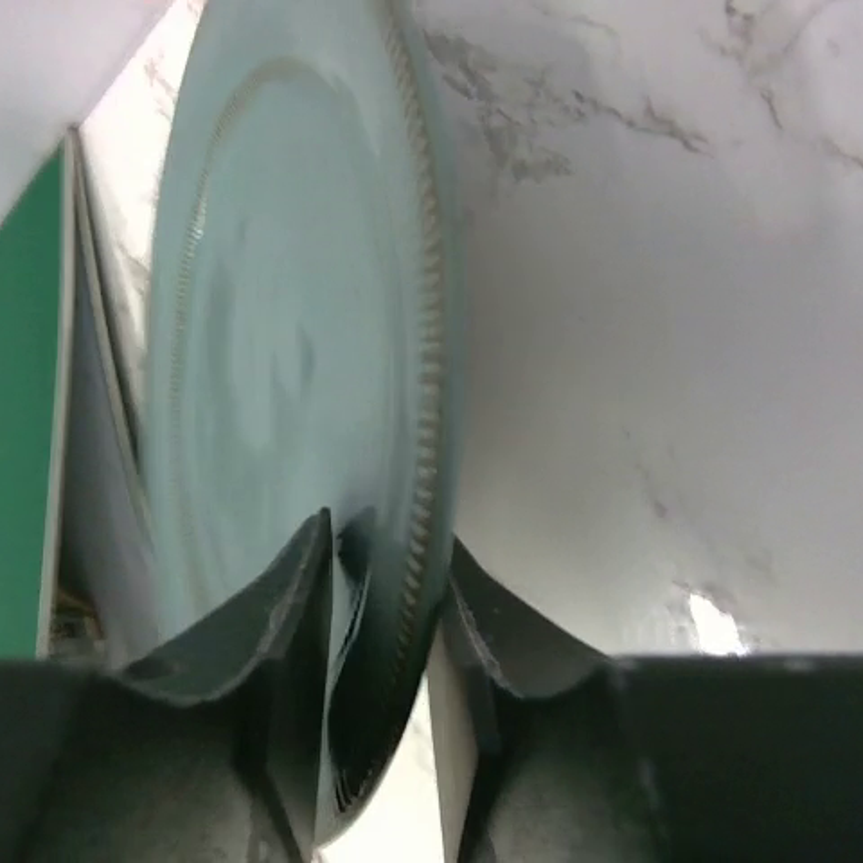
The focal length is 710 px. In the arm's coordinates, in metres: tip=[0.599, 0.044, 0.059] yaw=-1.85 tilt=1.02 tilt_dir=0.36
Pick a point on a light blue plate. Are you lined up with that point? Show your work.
Light blue plate: at (306, 313)
Where the gripper would land if lowered vertically: (491, 501)
Error right in the picture: about -0.046 m
Error up in the picture: about 0.048 m
Picture right, in the arm's axes = (cos(yaw), sin(yaw)) = (cos(-1.85), sin(-1.85)) = (-0.276, -0.961)
Picture up, in the arm's axes = (-sin(yaw), cos(yaw)) = (0.961, -0.276)
Move = error right * picture right + error up * picture up = -0.046 * (-0.276, -0.961) + 0.048 * (0.961, -0.276) = (0.059, 0.031) m
Target = tip + move = (0.599, 0.044) + (0.059, 0.031) = (0.658, 0.075) m
Length of the move = sqrt(0.059^2 + 0.031^2) = 0.067 m
Lined up (within 0.02 m)? 0.067 >= 0.02, so no
